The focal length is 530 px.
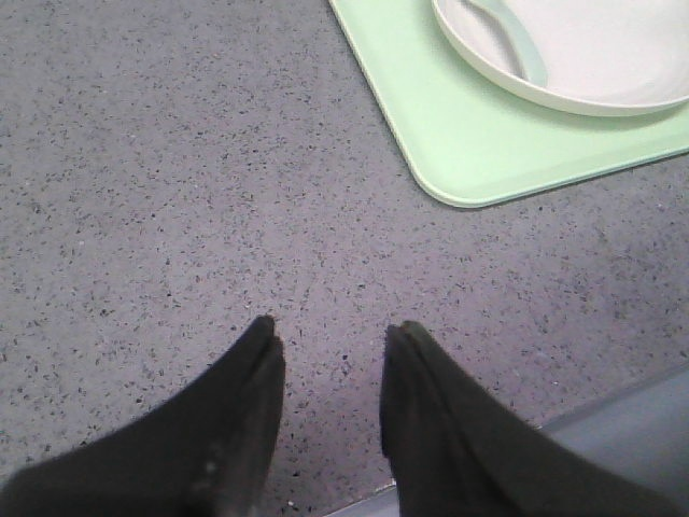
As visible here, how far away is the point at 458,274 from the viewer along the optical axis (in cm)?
30.1

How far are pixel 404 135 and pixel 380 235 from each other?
7.8 centimetres

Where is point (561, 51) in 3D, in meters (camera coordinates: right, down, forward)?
(0.161, -0.137, 0.398)

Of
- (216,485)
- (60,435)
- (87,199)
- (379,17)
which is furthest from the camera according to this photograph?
(379,17)

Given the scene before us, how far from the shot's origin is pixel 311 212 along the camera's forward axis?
0.32m

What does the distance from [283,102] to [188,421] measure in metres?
0.31

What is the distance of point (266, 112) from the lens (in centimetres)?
35.4

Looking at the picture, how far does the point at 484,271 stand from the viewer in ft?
0.99

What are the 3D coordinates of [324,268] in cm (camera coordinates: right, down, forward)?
(-1.2, 1.9, 29.8)

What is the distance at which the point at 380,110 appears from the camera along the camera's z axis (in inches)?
14.21

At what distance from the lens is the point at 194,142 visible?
13.30 inches

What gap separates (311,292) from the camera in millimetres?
290

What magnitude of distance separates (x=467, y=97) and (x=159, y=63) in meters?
0.22

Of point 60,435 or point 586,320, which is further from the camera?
point 586,320

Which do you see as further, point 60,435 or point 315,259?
point 315,259

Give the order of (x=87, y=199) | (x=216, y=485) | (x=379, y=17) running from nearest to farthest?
(x=216, y=485), (x=87, y=199), (x=379, y=17)

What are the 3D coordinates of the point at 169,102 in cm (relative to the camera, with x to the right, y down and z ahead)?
(-11.7, -8.8, 35.4)

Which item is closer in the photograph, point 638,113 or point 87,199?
point 87,199

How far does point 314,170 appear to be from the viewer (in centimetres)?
33.2

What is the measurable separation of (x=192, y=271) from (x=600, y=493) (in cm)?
25.5

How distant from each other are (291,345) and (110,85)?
0.726ft

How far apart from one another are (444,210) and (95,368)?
0.687 feet

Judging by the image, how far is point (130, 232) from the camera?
302mm
